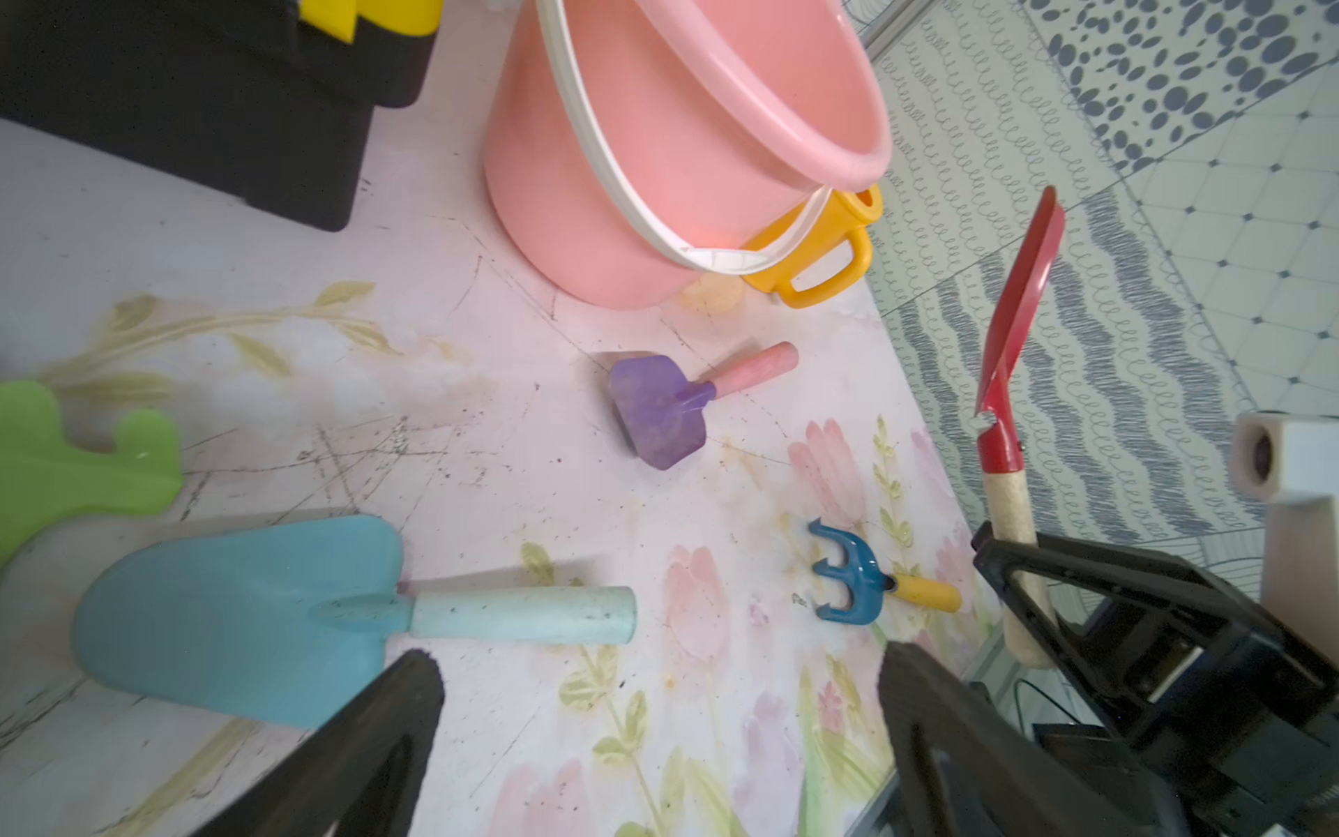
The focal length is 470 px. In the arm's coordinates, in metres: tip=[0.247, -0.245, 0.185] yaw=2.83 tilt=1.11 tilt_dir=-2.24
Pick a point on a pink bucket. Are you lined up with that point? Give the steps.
Pink bucket: at (732, 91)
Where the gripper would land if lowered straight down: (449, 688)
Error right in the picture ≈ 0.016 m
Error up in the picture ≈ 0.184 m
Picture right, in the arm's axes = (cos(yaw), sin(yaw)) = (cos(2.83), sin(2.83)) = (-0.952, 0.307)
Picture up, in the arm's axes = (-sin(yaw), cos(yaw)) = (-0.307, -0.952)
Move = error right · picture right + error up · picture up = 0.016 · (-0.952, 0.307) + 0.184 · (-0.307, -0.952) = (-0.072, -0.170) m
Goal = tip + move = (0.247, -0.245) + (-0.072, -0.170) = (0.175, -0.415) m
Distance to move = √((-0.072)² + (-0.170)²) = 0.185 m
Lined up (within 0.02 m)? 0.185 ≥ 0.02, so no
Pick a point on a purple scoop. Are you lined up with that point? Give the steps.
Purple scoop: at (657, 402)
Where the gripper would land if lowered straight down: (449, 688)
Error right in the picture ≈ 0.101 m
Error up in the picture ≈ 0.165 m
Picture right, in the arm's axes = (cos(yaw), sin(yaw)) = (cos(2.83), sin(2.83)) = (-0.952, 0.307)
Picture up, in the arm's axes = (-sin(yaw), cos(yaw)) = (-0.307, -0.952)
Move = error right · picture right + error up · picture up = 0.101 · (-0.952, 0.307) + 0.165 · (-0.307, -0.952) = (-0.147, -0.126) m
Goal = tip + move = (0.247, -0.245) + (-0.147, -0.126) = (0.100, -0.371) m
Distance to move = √((-0.147)² + (-0.126)²) = 0.194 m
Lined up (within 0.02 m)? 0.194 ≥ 0.02, so no
